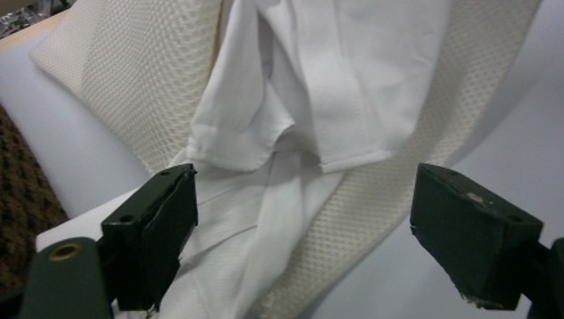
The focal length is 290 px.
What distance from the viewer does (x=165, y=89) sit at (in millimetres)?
168

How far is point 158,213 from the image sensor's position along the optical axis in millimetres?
70

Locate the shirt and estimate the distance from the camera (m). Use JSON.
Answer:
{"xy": [333, 85], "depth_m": 0.143}

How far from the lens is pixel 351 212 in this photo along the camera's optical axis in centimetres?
16.7

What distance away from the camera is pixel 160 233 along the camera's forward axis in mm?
70

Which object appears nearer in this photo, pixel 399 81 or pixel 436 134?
pixel 399 81

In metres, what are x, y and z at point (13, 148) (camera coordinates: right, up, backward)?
(-0.196, 0.009, -0.209)

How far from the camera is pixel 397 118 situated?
151 mm

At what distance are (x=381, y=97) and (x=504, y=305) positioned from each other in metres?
0.106

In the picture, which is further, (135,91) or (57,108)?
(57,108)

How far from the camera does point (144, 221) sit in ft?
0.211

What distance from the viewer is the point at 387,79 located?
150mm

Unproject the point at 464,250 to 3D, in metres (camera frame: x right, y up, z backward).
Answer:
(0.047, -0.023, -0.073)

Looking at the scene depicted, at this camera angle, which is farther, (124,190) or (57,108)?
(57,108)

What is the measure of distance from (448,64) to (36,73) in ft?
1.304

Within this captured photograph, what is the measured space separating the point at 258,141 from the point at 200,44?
0.061 metres

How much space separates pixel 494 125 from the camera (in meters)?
0.196

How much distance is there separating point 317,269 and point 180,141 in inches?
4.16

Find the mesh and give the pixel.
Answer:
[133,73]
